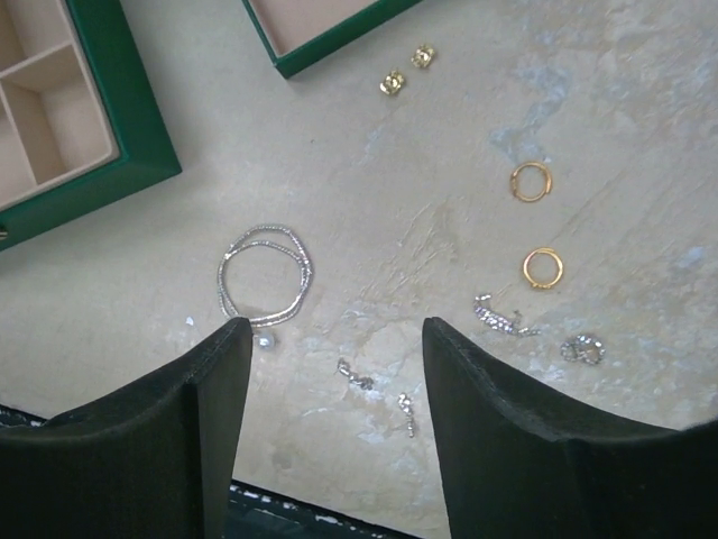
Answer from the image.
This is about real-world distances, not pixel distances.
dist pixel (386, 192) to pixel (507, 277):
86 mm.
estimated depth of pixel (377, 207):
292 mm.
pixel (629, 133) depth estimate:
272 mm.
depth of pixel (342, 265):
298 mm.
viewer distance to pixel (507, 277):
286 mm.
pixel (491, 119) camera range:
280 mm.
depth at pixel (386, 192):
291 mm.
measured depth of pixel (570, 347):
284 mm.
